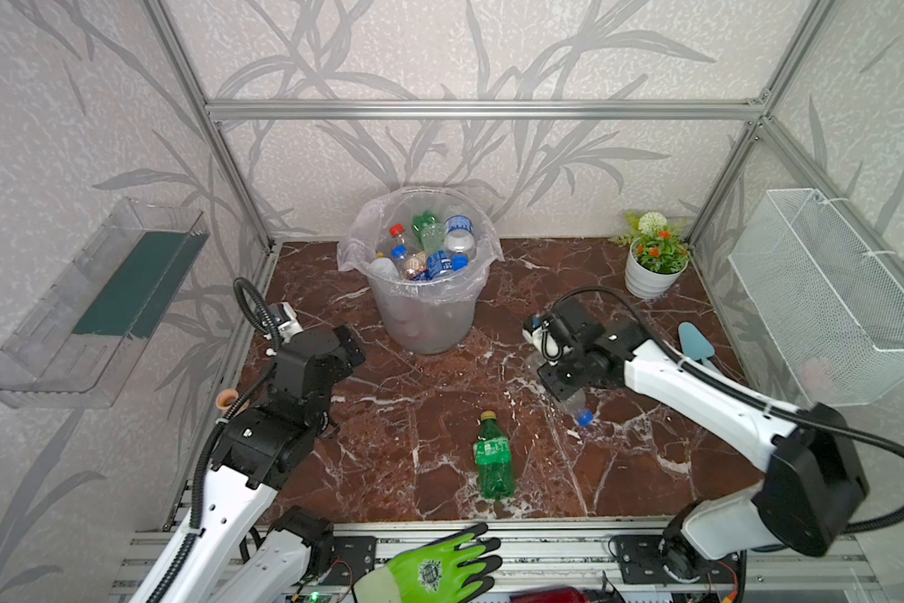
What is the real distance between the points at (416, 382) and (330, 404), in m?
0.40
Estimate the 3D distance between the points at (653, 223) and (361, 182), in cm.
71.3
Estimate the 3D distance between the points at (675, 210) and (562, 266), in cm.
34.4
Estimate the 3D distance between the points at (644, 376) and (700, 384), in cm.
6.4
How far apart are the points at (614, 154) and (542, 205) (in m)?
0.22
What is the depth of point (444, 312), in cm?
93.1
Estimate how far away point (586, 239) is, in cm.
124.4
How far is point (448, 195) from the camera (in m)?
0.93
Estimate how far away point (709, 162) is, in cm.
108.9
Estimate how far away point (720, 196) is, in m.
1.12
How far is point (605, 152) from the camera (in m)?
1.06
